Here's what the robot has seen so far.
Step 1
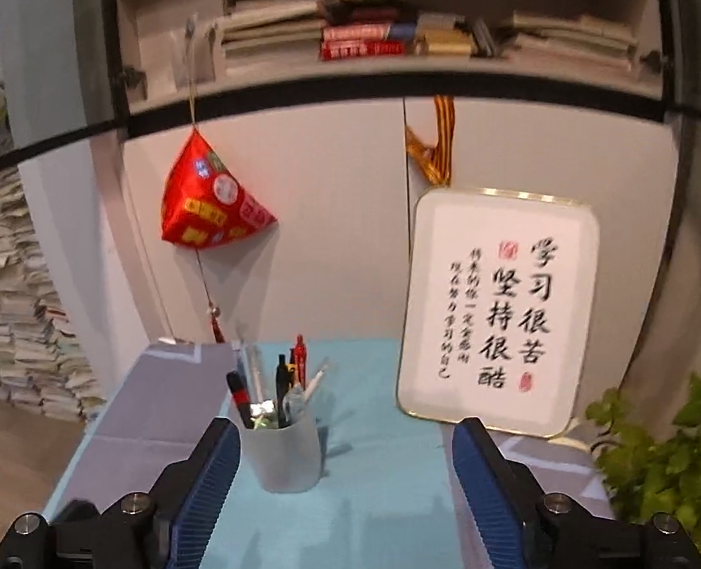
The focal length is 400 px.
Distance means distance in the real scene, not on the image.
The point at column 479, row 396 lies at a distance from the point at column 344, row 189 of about 41.3 centimetres.
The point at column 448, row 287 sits 39.5 centimetres from the camera.
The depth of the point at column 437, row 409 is 40.2 centimetres.
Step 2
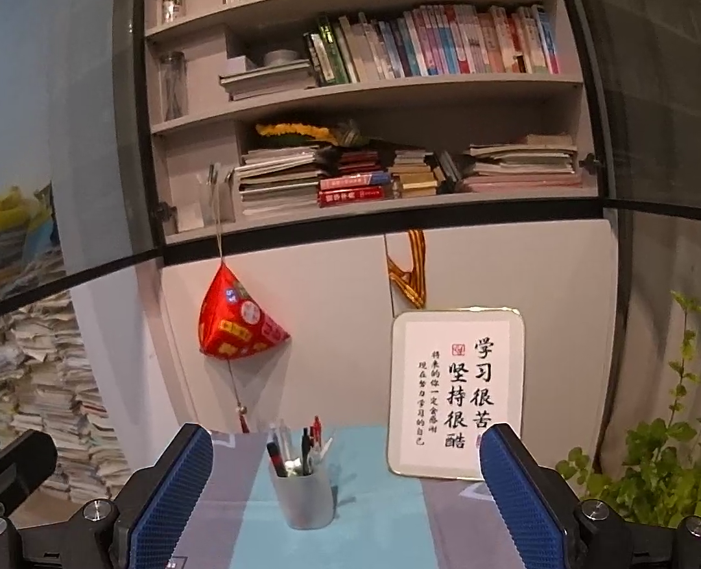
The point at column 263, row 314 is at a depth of 80.2 centimetres.
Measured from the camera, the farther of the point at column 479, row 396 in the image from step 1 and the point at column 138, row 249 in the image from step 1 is the point at column 138, row 249 in the image from step 1.
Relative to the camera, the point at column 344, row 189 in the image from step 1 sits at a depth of 65.9 centimetres.
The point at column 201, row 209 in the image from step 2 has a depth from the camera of 86.7 centimetres.
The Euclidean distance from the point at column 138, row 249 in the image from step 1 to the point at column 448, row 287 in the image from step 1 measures 63.4 centimetres.
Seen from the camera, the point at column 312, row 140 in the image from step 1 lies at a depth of 62.3 centimetres.
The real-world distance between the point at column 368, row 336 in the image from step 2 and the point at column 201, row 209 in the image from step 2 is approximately 47.8 centimetres.
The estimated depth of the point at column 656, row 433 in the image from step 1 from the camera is 68.7 centimetres.
